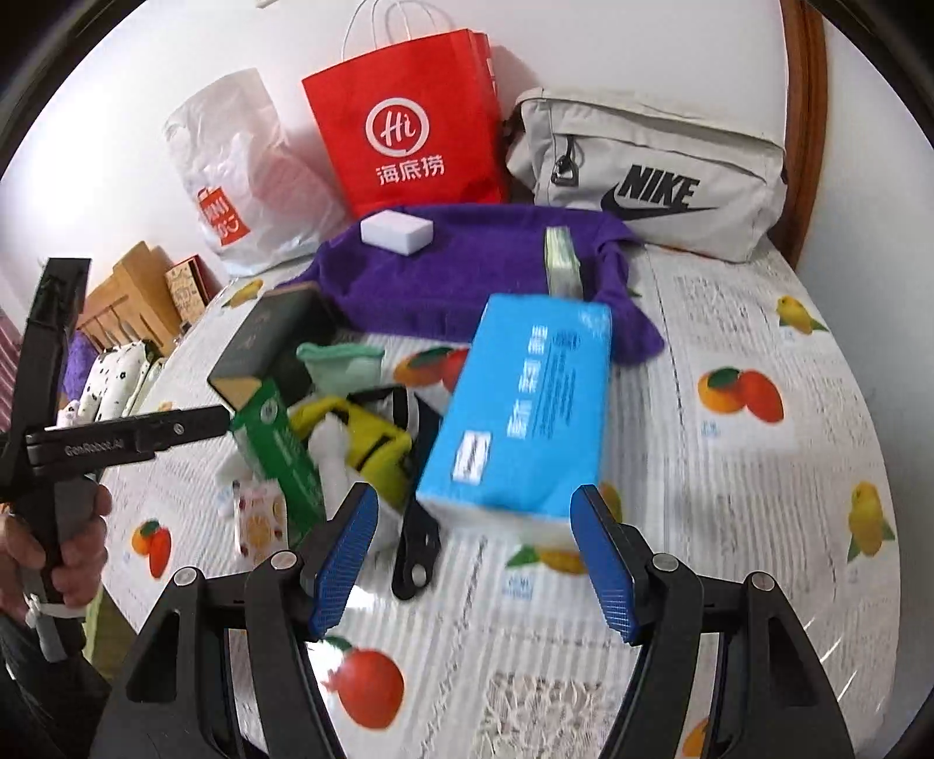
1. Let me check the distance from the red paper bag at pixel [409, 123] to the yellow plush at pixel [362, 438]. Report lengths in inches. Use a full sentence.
The distance from the red paper bag at pixel [409, 123] to the yellow plush at pixel [362, 438] is 15.2 inches.
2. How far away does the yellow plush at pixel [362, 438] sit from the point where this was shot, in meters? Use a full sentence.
From where the picture was taken, the yellow plush at pixel [362, 438] is about 0.236 meters away.
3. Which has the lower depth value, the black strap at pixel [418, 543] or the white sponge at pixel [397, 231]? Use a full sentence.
Between the black strap at pixel [418, 543] and the white sponge at pixel [397, 231], the one more in the foreground is the black strap.
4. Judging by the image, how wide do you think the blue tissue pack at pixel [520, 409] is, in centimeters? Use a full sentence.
A gripper closing on the blue tissue pack at pixel [520, 409] needs an opening of about 8.6 centimeters.
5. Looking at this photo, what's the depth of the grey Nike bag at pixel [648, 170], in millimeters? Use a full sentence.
The range from the camera to the grey Nike bag at pixel [648, 170] is 301 millimeters.
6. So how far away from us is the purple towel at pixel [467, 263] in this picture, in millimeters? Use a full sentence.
Seen from the camera, the purple towel at pixel [467, 263] lies at a depth of 382 millimeters.
